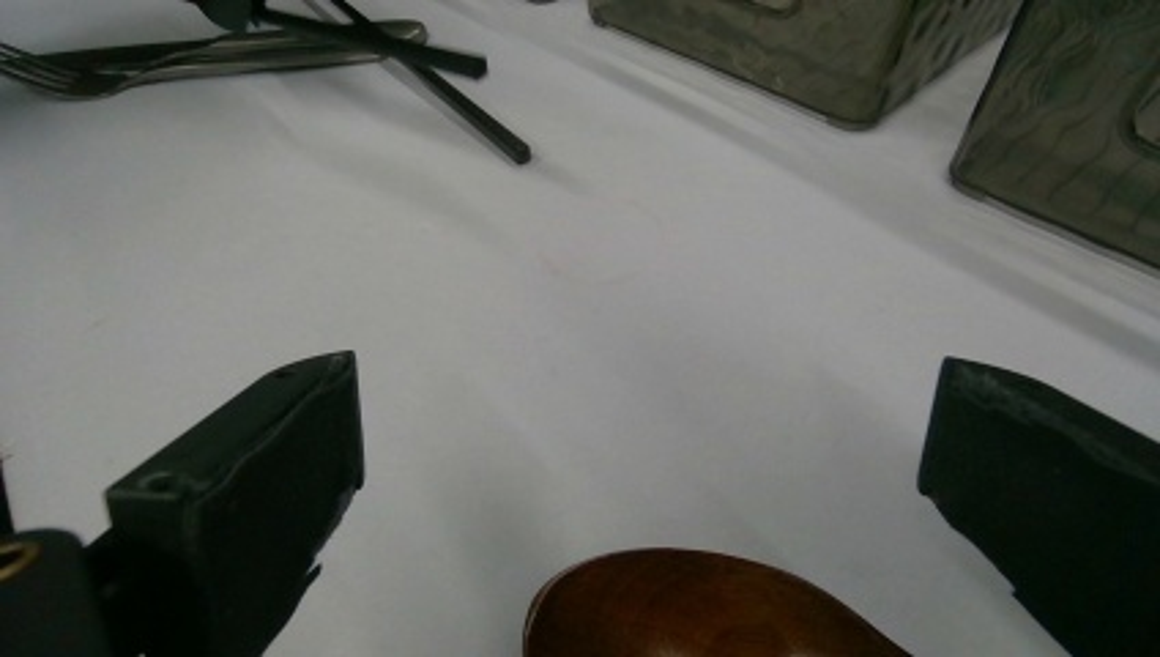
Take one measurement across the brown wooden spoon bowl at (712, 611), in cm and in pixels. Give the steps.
Actual span: about 5.6 cm
Edges: (532, 602), (844, 602)
Span in pixels = 844 - 532 = 312 px
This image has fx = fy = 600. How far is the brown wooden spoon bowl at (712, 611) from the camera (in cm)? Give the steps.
Distance = focal length * actual span / span in pixels = 600 * 5.6 / 312 = 10.8 cm
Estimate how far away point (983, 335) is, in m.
0.150
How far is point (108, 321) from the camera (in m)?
0.191
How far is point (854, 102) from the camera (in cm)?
20.4
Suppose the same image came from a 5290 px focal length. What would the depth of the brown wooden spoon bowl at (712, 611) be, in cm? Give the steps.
Distance = focal length * actual span / span in pixels = 5290 * 5.6 / 312 = 94.9 cm
